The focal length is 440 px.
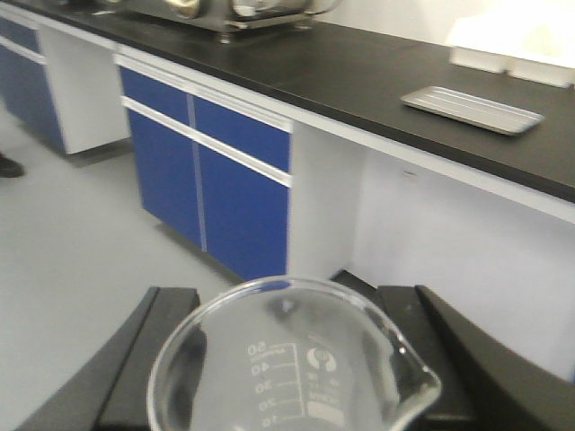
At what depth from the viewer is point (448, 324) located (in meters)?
0.10

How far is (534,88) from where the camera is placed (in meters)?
1.05

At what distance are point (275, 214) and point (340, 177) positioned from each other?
0.23 meters

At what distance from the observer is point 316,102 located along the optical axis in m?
0.92

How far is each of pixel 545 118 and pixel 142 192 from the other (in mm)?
1386

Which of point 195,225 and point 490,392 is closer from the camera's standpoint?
point 490,392

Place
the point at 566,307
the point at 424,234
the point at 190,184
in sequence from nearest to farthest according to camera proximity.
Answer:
the point at 566,307
the point at 424,234
the point at 190,184

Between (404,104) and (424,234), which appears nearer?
(404,104)

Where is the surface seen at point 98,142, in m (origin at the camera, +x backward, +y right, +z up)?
(-2.261, -0.953, 0.306)

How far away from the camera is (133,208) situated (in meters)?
1.96

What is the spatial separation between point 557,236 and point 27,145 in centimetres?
254.0

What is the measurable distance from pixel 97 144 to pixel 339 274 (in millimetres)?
1440

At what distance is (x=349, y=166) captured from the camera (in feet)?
4.23

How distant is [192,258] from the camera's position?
1.68m

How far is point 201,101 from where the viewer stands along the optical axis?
1236mm

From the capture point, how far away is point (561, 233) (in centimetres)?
103.3

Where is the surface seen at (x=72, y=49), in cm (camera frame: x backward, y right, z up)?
(-198.1, -94.8, 67.8)

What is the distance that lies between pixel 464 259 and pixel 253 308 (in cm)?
124.7

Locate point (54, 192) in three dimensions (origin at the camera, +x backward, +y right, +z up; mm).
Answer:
(-2048, -1062, 46)

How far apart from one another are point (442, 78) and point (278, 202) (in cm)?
51.1

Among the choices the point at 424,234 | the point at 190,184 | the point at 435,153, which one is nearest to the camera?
the point at 435,153

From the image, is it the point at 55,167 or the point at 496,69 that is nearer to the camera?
the point at 496,69

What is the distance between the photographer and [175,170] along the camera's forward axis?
4.897 ft
